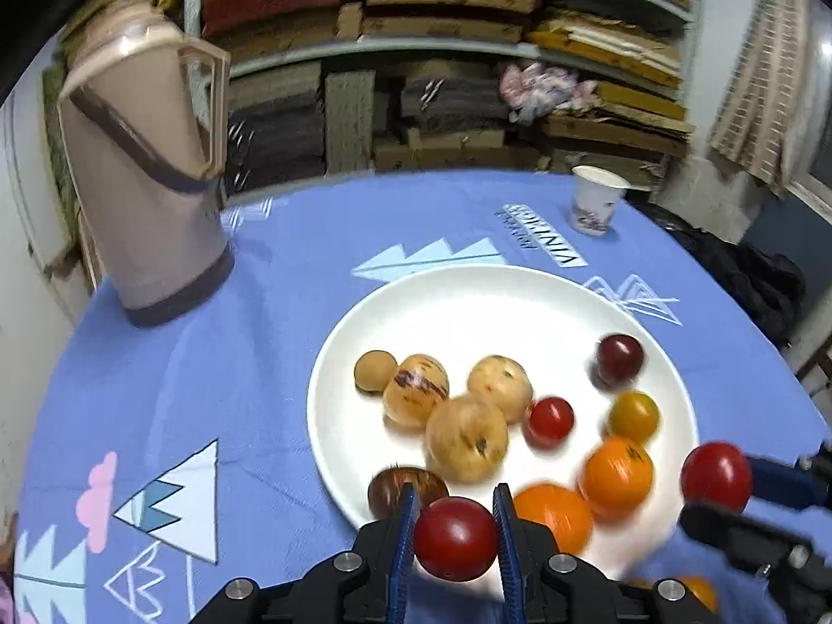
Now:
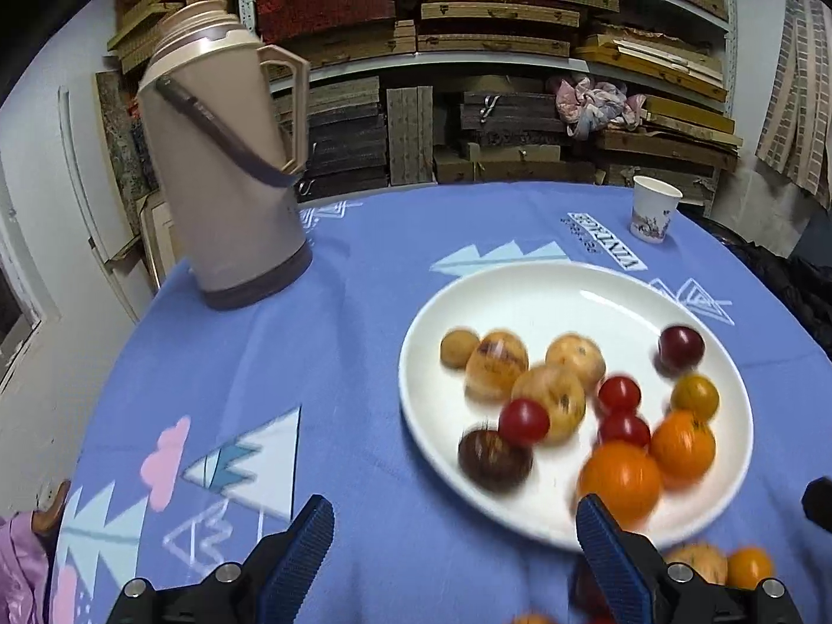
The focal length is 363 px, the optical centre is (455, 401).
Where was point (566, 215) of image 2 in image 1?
[502, 207]
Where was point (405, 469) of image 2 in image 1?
[323, 507]
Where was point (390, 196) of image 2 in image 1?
[319, 191]
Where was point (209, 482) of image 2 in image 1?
[139, 522]
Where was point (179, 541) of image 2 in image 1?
[117, 586]
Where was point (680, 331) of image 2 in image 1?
[619, 341]
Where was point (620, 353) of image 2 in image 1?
[553, 366]
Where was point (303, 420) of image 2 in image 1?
[221, 455]
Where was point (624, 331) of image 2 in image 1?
[557, 339]
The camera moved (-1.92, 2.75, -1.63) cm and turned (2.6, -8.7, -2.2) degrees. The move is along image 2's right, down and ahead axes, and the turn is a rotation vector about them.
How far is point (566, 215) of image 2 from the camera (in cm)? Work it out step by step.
Same point in image 1: (502, 207)
Lens distortion: too large to triangulate
Depth by eye ≈ 47.5 cm
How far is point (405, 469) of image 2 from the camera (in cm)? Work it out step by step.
Same point in image 1: (323, 507)
Lens distortion: too large to triangulate
Depth by eye ≈ 22.5 cm
